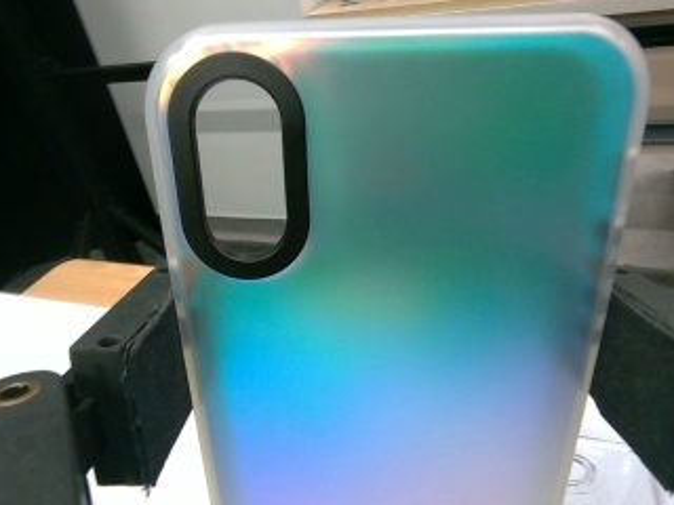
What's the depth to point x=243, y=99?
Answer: 143.7cm.
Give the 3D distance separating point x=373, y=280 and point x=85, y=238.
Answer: 166.6cm.
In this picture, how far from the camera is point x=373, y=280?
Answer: 7.1cm.
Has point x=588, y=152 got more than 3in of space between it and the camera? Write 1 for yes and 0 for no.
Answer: 0
